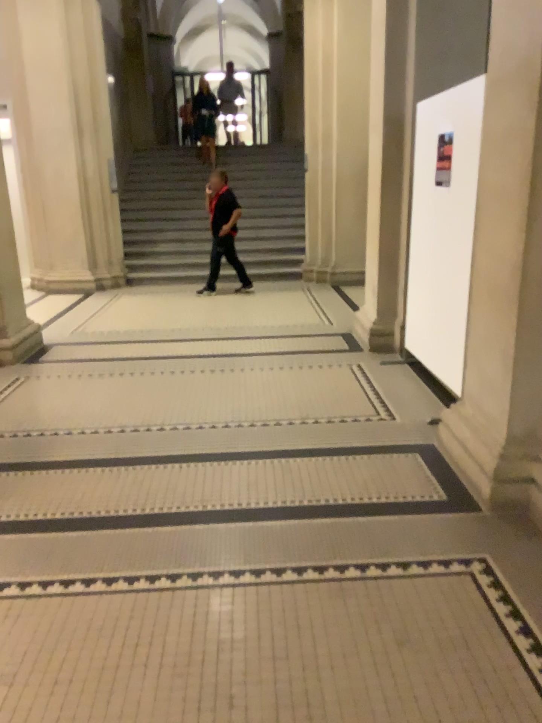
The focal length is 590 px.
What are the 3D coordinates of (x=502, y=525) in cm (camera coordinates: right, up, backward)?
(100, -73, -253)

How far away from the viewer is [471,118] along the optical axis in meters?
3.22

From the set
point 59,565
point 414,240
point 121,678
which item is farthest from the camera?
point 414,240

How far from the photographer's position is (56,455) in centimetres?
330

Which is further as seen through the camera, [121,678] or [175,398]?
[175,398]

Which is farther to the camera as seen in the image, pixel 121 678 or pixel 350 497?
pixel 350 497

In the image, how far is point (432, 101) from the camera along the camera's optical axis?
390 centimetres

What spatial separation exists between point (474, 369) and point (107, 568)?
6.17 feet

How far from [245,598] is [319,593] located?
0.87 feet

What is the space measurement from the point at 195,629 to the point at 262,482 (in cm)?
104

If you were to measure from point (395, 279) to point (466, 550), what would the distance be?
9.24 feet

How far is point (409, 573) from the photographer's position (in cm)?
222

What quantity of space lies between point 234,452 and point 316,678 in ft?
5.28

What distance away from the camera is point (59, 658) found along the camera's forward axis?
6.09 feet

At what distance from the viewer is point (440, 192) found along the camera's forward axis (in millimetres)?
3766

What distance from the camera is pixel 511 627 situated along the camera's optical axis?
1934 mm

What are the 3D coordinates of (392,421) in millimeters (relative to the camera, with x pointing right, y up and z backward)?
(748, -410, -3604)

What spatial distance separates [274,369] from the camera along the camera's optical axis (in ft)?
15.1

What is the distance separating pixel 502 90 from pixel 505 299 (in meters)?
0.87

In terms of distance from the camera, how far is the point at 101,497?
283cm

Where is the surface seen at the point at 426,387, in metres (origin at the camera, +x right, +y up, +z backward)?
(1.11, -0.24, -4.17)

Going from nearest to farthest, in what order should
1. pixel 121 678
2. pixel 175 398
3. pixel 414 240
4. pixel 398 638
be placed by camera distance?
pixel 121 678 → pixel 398 638 → pixel 175 398 → pixel 414 240

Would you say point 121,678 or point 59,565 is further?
point 59,565
